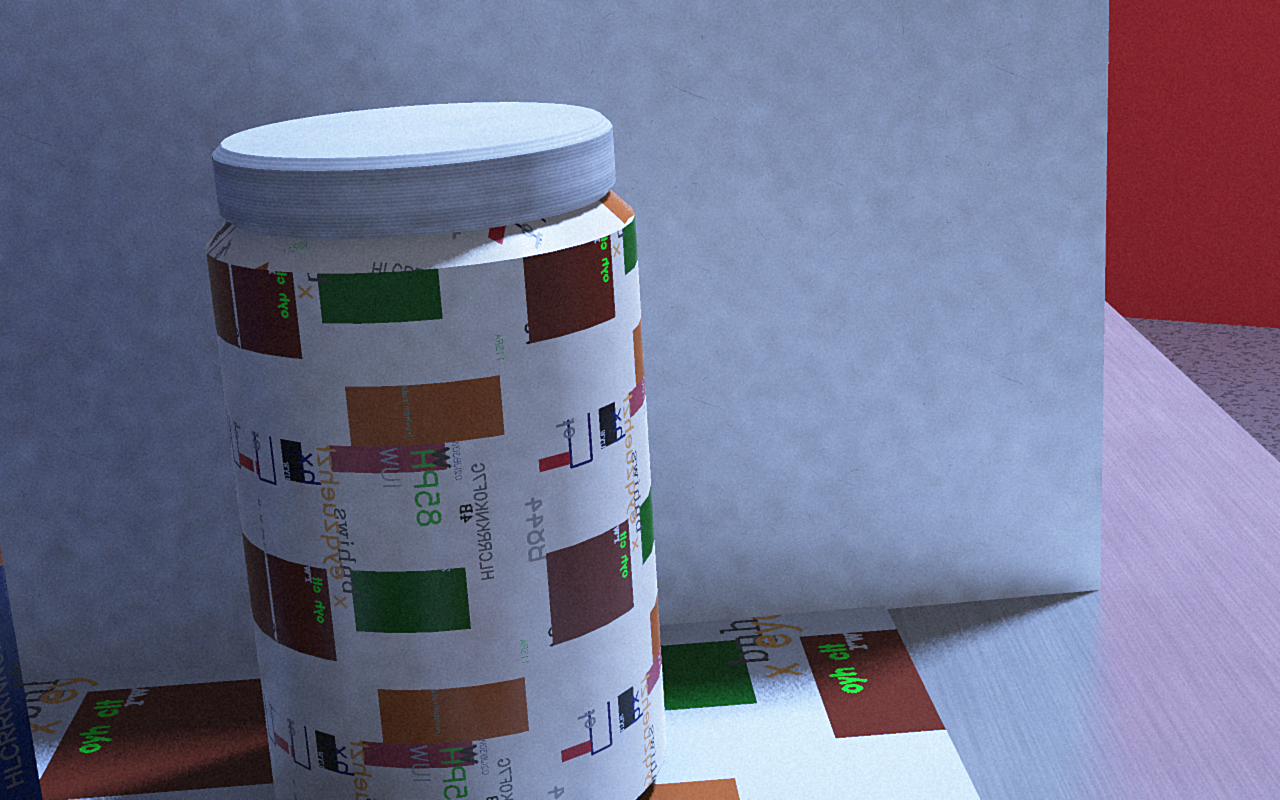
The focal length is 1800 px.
Work out how far point (1111, 265) is from the jar at pixel (441, 452). No need to be exact. Answer: 124 inches.
Where along the depth axis is the jar at pixel (441, 452), counting from the camera? No need to be exact. Answer: 13 inches.
Tell me how far it is between point (203, 35) and point (237, 660). No need to be exact. Answer: 6 inches.
Give me the range from the camera to point (237, 660). No need to be exact. Answer: 18 inches.
Which one is more in the foreground, point (203, 35) or point (1111, 265)? Answer: Point (203, 35).
Depth to point (981, 366), please. No need to be exact. Answer: 18 inches.
which is nearer, point (1243, 400) or point (489, 492) Answer: Point (489, 492).
Along the viewing direction, how far away is point (351, 284)? No need to be exact. Answer: 13 inches.
